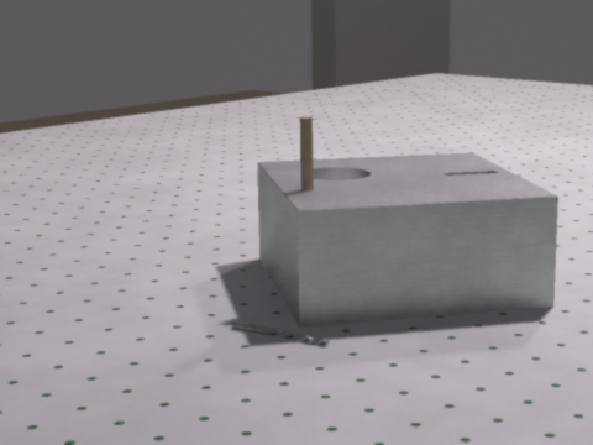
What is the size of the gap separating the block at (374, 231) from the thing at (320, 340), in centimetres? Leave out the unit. 1.3
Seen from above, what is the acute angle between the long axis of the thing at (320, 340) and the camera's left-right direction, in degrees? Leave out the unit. 33
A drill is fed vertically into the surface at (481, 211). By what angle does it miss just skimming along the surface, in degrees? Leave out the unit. 0
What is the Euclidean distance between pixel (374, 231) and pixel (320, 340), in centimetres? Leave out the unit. 5.6
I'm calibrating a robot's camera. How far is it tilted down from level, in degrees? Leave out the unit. 13
